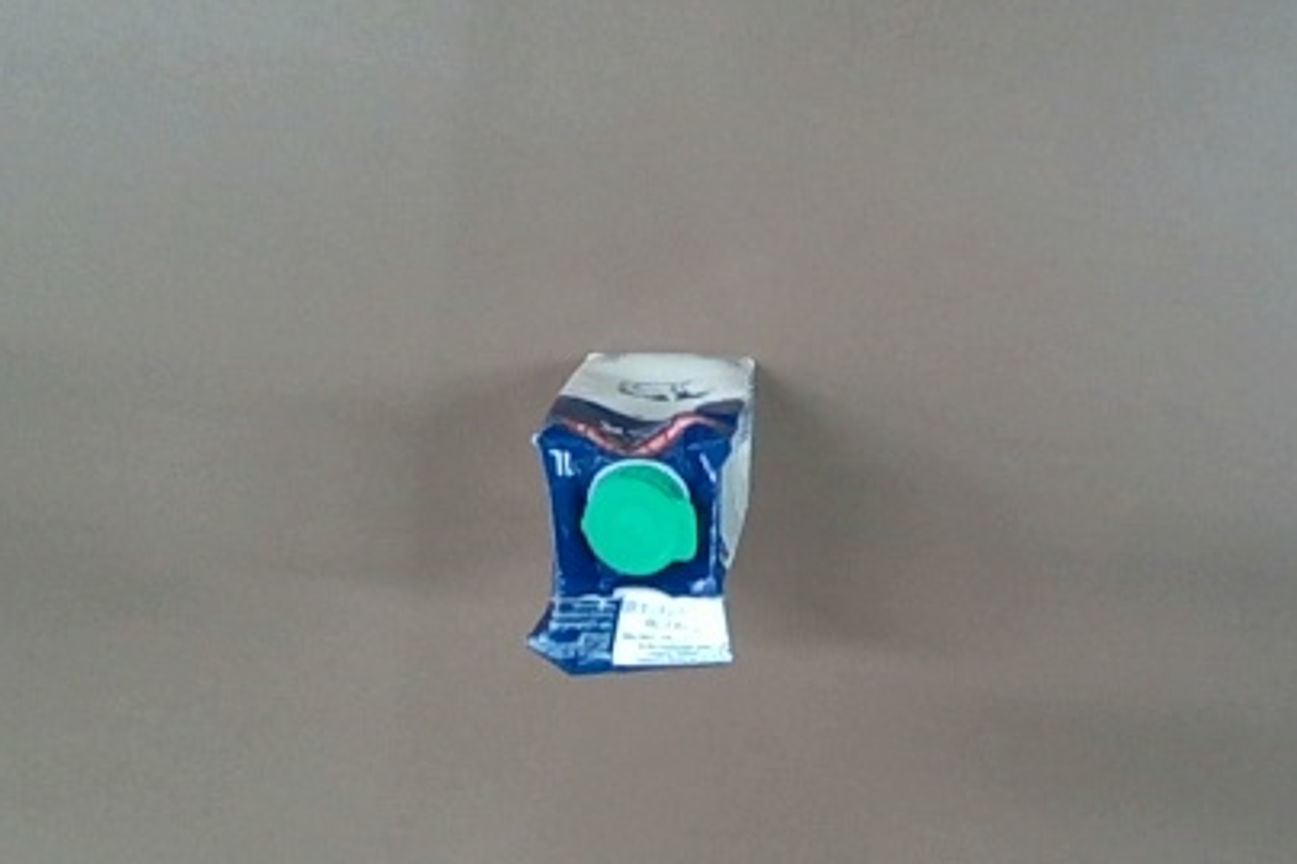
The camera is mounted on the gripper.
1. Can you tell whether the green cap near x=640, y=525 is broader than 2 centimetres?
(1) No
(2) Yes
(2) Yes
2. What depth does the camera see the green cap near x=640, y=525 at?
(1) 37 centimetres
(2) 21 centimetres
(1) 37 centimetres
